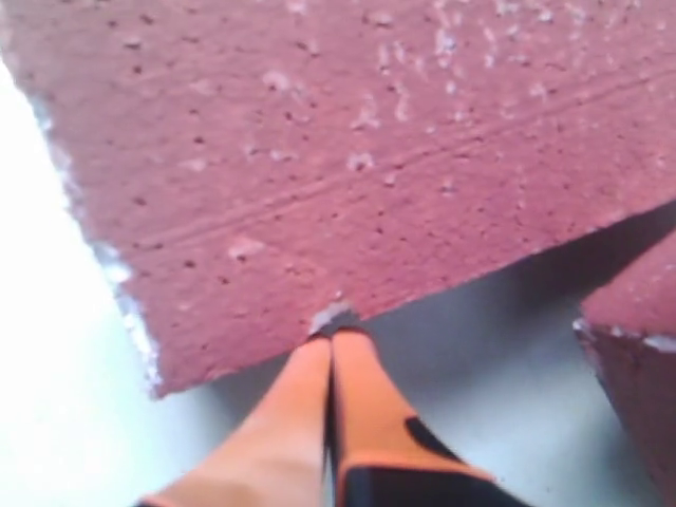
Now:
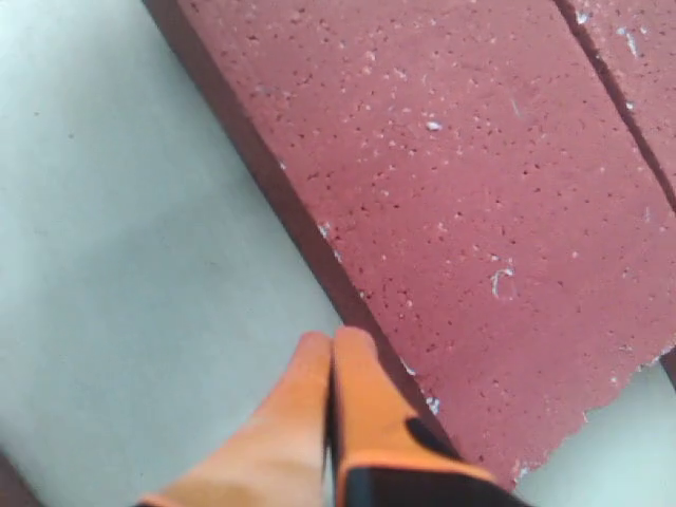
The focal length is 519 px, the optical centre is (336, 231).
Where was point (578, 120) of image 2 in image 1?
out of view
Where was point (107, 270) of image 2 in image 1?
out of view
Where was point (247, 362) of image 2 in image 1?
out of view
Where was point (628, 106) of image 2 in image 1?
out of view
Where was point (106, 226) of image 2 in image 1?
out of view
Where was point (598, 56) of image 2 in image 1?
out of view
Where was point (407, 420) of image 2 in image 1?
on the gripper
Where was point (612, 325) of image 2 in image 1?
out of view
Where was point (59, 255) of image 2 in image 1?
out of view
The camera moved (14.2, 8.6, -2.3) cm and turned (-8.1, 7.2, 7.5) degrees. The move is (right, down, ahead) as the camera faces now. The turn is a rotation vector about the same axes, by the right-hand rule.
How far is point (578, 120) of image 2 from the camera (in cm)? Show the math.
Match in image 1: out of view, so can't triangulate
Depth ≈ 18.6 cm
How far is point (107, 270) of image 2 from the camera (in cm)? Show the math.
Match in image 1: out of view, so can't triangulate
Depth ≈ 18.9 cm
